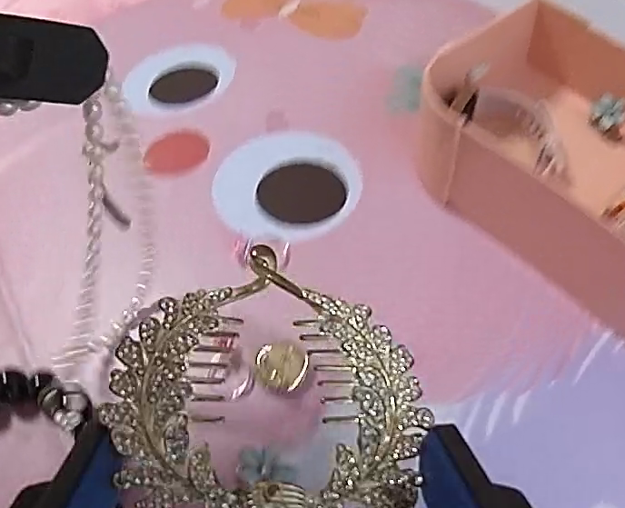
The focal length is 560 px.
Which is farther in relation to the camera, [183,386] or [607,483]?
[607,483]

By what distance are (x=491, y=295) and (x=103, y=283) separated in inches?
6.50

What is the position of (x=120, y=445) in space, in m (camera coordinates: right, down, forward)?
(-0.042, 0.042, 0.111)

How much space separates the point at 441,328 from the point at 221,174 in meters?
0.127

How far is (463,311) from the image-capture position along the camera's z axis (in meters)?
0.215

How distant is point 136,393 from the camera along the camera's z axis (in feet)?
0.397

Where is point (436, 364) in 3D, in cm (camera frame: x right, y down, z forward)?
(4.7, 4.1, 20.3)

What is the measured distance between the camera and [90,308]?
0.223 metres

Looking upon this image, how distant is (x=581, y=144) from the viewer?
268mm

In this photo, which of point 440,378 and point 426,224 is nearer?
point 440,378

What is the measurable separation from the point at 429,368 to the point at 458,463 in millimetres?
108

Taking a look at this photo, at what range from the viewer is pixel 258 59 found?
320mm

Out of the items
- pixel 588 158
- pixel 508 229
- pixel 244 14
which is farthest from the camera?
pixel 244 14

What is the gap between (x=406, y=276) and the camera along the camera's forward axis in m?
0.227

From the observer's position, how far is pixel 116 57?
335 millimetres

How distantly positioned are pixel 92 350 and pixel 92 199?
0.085m

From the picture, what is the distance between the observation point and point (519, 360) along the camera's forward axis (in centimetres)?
20.2
